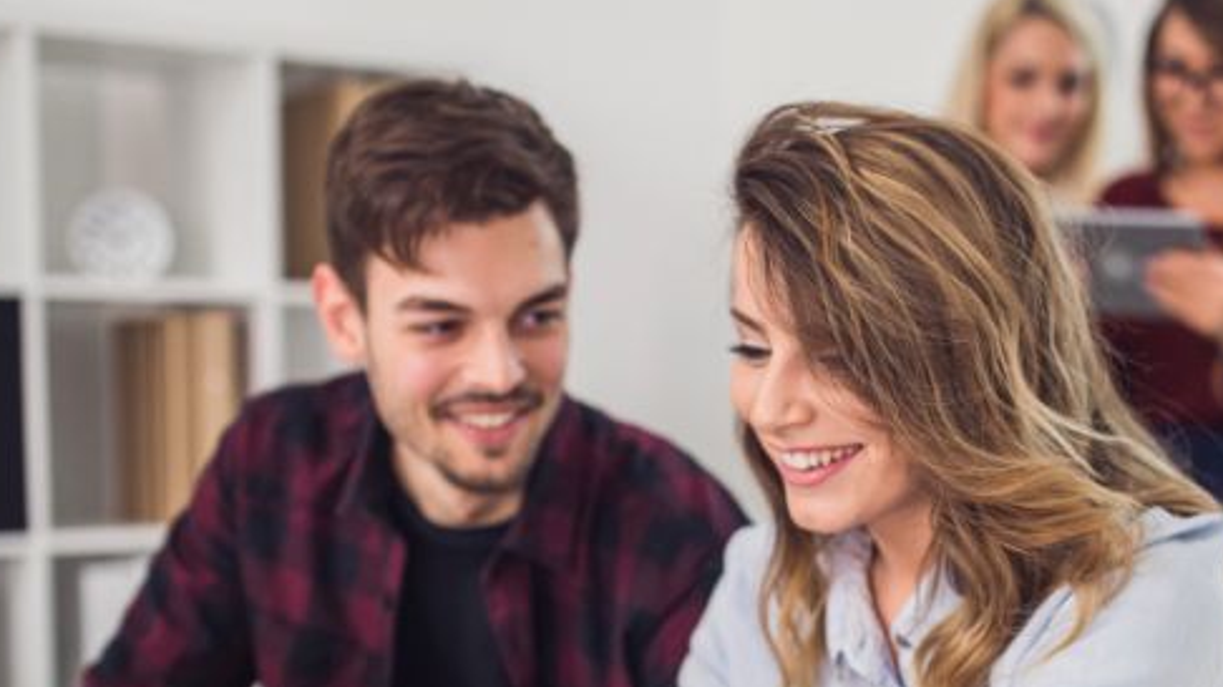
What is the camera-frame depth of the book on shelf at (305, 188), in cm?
353.7
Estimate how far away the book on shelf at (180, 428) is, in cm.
339.5
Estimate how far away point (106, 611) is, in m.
3.252
